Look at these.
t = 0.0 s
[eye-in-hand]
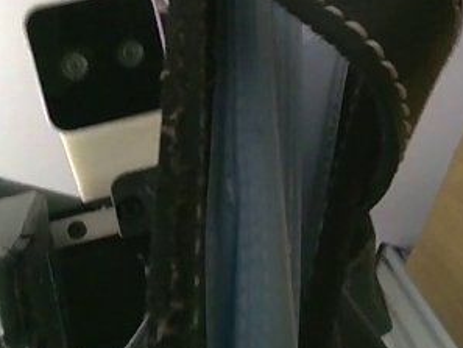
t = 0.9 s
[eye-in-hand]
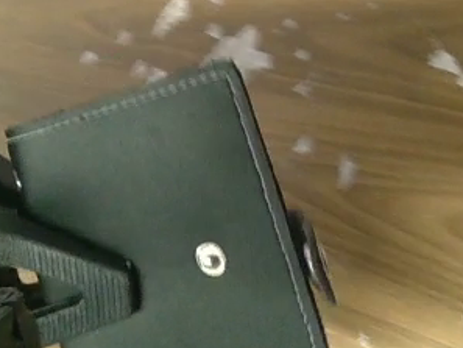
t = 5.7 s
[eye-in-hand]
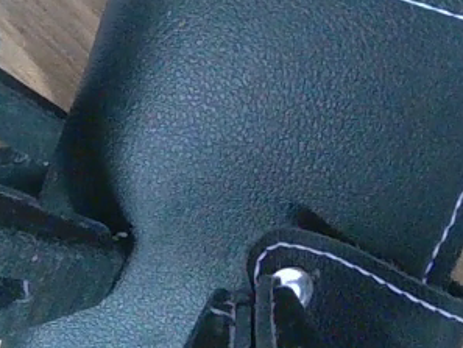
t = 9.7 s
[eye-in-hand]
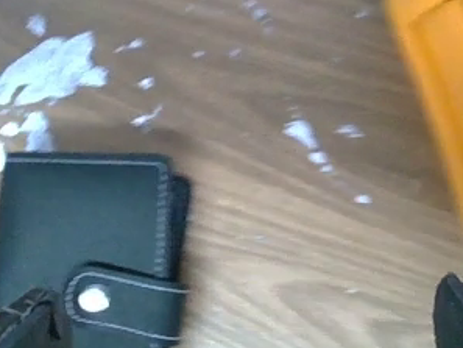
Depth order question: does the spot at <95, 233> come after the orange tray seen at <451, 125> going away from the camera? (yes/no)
Yes.
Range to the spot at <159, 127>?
25.2 centimeters.
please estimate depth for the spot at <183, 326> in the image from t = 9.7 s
24.3 centimeters.
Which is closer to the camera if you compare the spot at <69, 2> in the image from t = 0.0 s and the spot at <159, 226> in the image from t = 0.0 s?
The spot at <159, 226> in the image from t = 0.0 s.
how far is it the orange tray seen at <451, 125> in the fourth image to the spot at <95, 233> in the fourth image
13.2 centimeters.
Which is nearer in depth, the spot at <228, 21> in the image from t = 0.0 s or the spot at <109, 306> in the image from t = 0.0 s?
The spot at <228, 21> in the image from t = 0.0 s.
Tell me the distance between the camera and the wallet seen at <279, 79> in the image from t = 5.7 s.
9.7 centimeters.
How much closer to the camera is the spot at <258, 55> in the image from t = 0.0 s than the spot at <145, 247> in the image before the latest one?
3.3 centimeters.
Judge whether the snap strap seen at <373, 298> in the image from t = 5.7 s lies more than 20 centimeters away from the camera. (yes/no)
No.
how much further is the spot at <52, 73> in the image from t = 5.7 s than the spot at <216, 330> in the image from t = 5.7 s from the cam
5.5 centimeters.
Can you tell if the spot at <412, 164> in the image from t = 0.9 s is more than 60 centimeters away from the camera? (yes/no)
No.
